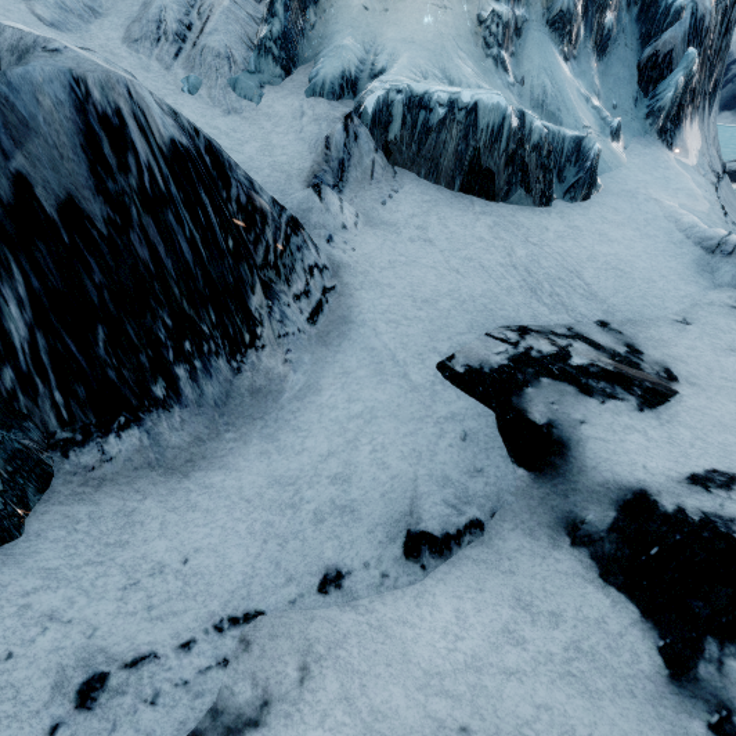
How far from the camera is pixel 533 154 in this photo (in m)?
7.14

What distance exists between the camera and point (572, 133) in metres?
7.94

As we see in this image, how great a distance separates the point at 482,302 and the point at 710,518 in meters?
3.33

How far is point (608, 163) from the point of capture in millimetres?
9484

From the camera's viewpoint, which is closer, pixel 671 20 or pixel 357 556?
pixel 357 556

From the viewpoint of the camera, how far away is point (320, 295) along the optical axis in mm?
4965

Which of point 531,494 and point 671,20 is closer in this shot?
point 531,494

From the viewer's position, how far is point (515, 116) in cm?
686

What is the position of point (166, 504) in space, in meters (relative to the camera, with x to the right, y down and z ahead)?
(-1.58, 1.08, 3.56)

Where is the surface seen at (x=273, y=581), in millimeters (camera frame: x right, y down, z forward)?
(-693, 1584, 3293)

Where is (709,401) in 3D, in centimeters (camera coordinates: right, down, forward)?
(366, 36, 458)

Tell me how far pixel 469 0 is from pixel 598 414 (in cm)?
905

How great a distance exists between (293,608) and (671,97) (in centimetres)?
1367

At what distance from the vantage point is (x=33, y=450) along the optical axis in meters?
3.33

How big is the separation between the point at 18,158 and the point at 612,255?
24.8 feet

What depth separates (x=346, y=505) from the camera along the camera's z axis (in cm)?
368

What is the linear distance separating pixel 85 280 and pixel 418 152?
549cm

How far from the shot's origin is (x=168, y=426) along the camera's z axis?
3907 mm

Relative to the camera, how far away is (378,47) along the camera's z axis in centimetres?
817

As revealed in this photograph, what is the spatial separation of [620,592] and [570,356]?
261 cm

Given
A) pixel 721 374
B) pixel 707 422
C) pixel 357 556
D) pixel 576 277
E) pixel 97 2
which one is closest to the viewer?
pixel 357 556

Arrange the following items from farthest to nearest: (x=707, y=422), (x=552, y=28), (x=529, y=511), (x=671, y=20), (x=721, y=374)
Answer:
1. (x=671, y=20)
2. (x=552, y=28)
3. (x=721, y=374)
4. (x=707, y=422)
5. (x=529, y=511)

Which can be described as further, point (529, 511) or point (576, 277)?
point (576, 277)
